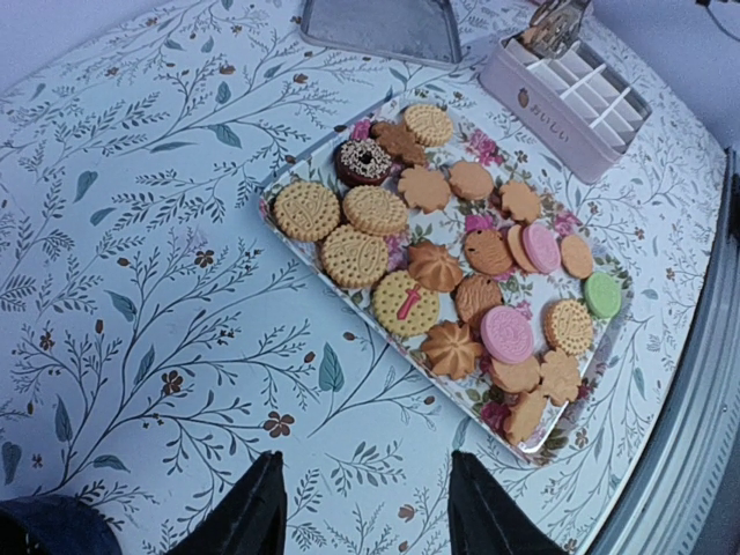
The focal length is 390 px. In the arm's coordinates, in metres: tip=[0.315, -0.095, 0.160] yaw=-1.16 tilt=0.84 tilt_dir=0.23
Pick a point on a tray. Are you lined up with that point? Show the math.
Tray: at (527, 294)
Going straight down, the gripper lands at: (319, 441)
Error right in the picture ≈ 0.164 m
Error up in the picture ≈ 0.109 m
Picture right, in the arm's axes = (cos(yaw), sin(yaw)) = (cos(-1.16), sin(-1.16)) = (0.399, -0.917)
Picture up, in the arm's axes = (-sin(yaw), cos(yaw)) = (0.917, 0.399)
Move = error right × picture right + error up × picture up = 0.164 × (0.399, -0.917) + 0.109 × (0.917, 0.399) = (0.165, -0.107) m
Goal = tip + move = (0.315, -0.095) + (0.165, -0.107) = (0.480, -0.202) m
Distance to move = √(0.165² + (-0.107)²) = 0.197 m
Lined up (within 0.02 m)? 0.197 ≥ 0.02, so no
